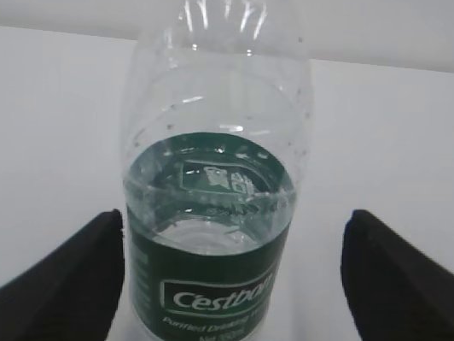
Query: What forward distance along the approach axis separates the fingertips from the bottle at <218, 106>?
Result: about 21.1 cm
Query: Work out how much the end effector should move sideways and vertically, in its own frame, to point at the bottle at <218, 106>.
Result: left: 0.7 cm, then down: 4.1 cm
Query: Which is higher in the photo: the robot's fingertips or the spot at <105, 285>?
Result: the robot's fingertips
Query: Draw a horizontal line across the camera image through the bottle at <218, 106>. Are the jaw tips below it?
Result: yes
